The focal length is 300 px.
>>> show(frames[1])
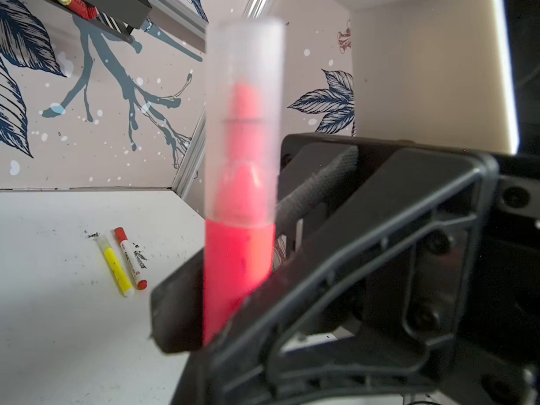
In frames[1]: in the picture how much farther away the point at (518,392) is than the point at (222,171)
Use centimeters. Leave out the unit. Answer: 2.7
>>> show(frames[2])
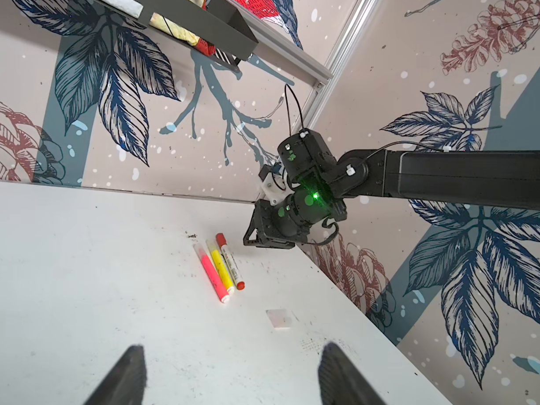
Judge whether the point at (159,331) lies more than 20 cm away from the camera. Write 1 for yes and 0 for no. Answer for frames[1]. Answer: 0
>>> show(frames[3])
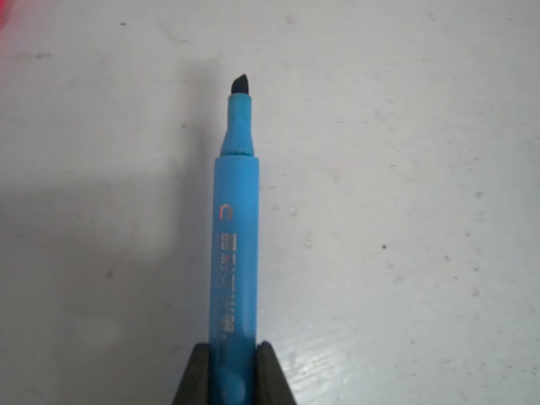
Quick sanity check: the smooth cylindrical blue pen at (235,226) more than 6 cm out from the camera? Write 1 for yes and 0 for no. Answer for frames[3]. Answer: 1
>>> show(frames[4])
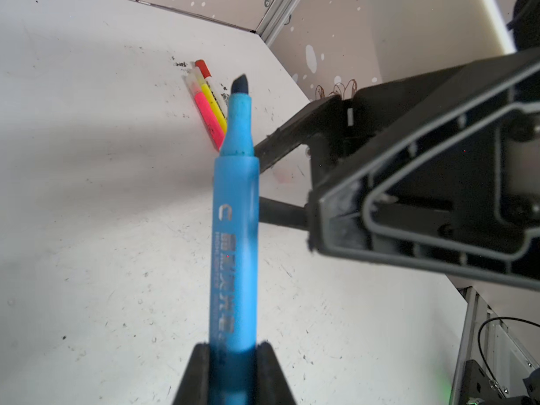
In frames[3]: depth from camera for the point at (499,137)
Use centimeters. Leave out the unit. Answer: 18.6
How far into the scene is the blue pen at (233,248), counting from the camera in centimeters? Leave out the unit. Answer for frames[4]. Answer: 8.9
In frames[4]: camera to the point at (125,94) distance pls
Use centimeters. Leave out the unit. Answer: 33.4
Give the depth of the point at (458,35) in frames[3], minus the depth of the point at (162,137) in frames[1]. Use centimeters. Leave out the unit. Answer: -59.6
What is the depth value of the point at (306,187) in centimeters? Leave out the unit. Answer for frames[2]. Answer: 46.2
